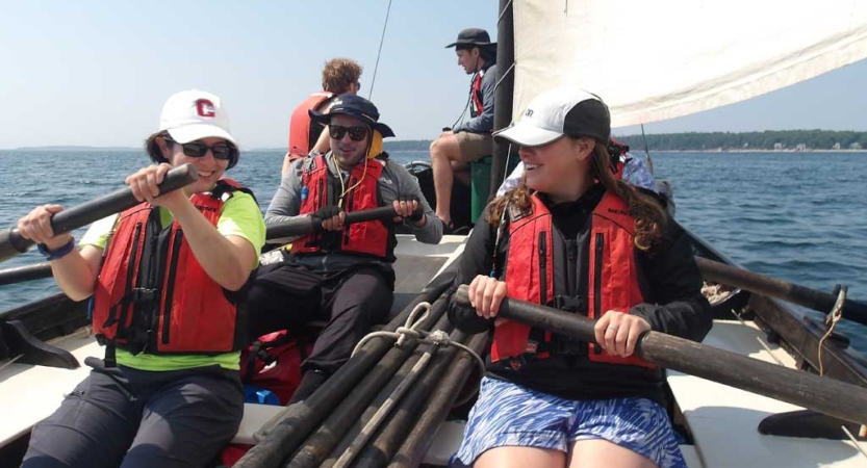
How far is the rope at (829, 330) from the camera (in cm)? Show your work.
Edge pixels: (844, 285), (818, 371)
Real size ≈ 34.7 cm
Size in the image = sqrt((844 - 818)^2 + (371 - 285)^2) = 90 px
Focal length ≈ 650 px
Depth = focal length * real size / size in the image = 650 * 34.7 / 90 = 250.6 cm
